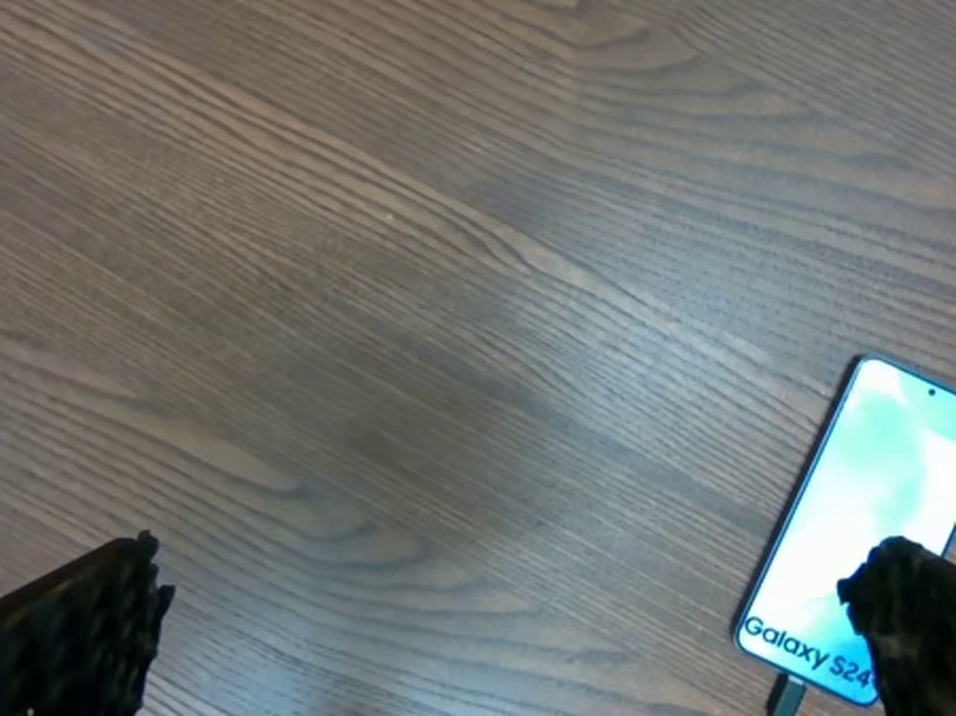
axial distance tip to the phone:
20.7 centimetres
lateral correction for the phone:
Right
